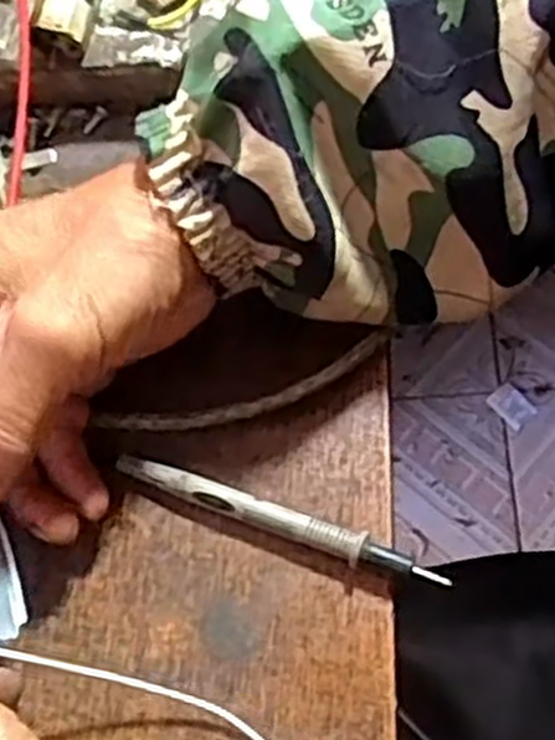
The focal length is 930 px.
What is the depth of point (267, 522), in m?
0.317
